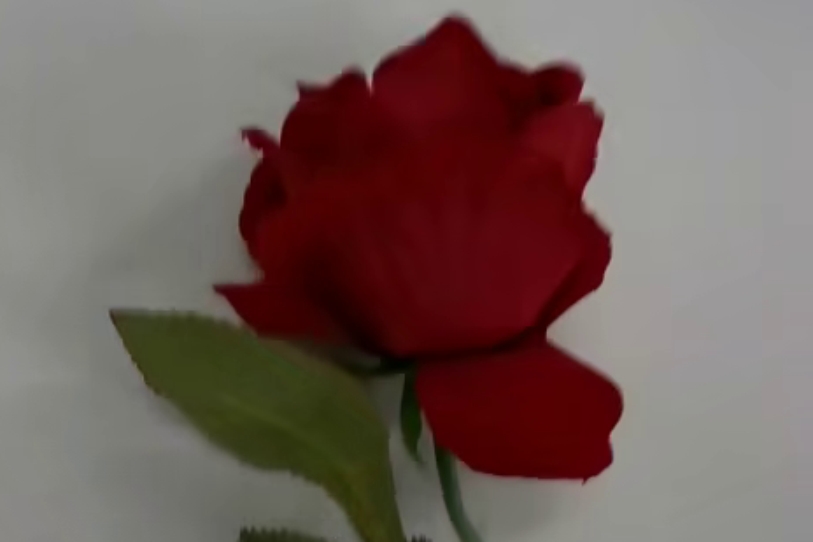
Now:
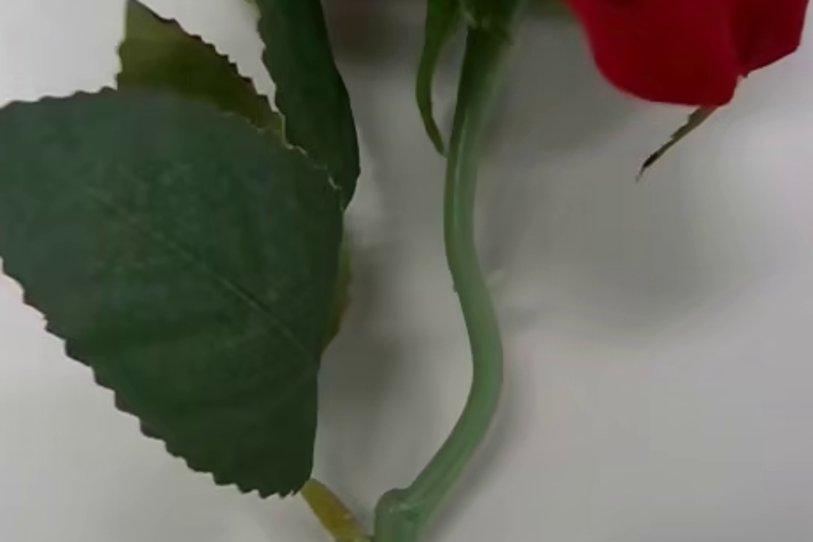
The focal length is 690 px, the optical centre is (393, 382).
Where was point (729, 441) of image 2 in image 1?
out of view
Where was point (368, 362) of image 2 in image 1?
out of view
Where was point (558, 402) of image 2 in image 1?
out of view
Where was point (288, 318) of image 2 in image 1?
moved
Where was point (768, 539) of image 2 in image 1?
out of view
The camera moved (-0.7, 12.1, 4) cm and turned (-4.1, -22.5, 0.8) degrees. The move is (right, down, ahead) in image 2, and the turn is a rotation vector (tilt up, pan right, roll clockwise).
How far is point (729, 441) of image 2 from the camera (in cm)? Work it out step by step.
In image 1: out of view, so can't triangulate
Depth by eye ≈ 11.4 cm
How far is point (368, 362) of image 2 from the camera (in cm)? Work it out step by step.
In image 1: out of view, so can't triangulate
Depth by eye ≈ 11.0 cm
